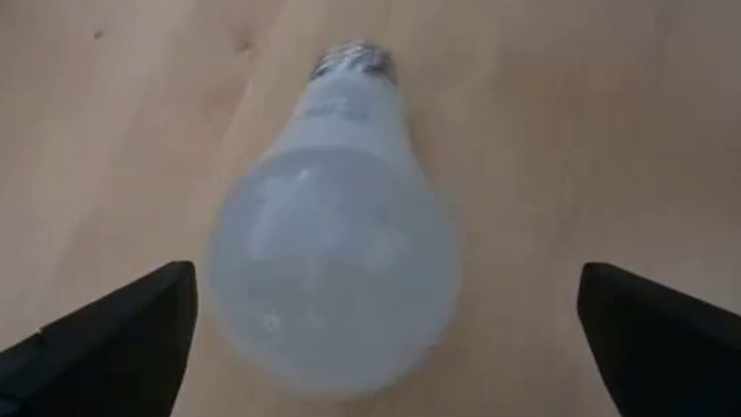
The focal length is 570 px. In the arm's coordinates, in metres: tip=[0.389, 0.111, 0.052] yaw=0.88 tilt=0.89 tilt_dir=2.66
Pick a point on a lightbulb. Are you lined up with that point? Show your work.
Lightbulb: at (330, 263)
Spot straight below the gripper: (419, 348)
Gap right in the picture: about -0.012 m
Gap up in the picture: about 0.007 m
Picture right, in the arm's axes = (cos(yaw), sin(yaw)) = (cos(0.88), sin(0.88)) = (0.637, 0.771)
Picture up, in the arm's axes = (-sin(yaw), cos(yaw)) = (-0.771, 0.637)
Move = gap right * picture right + gap up * picture up = -0.012 * (0.637, 0.771) + 0.007 * (-0.771, 0.637) = (-0.013, -0.005) m
Target = tip + move = (0.389, 0.111) + (-0.013, -0.005) = (0.376, 0.106) m
Length of the move = sqrt((-0.013)^2 + (-0.005)^2) = 0.014 m
Lined up (within 0.02 m)? 0.014 < 0.02, so yes
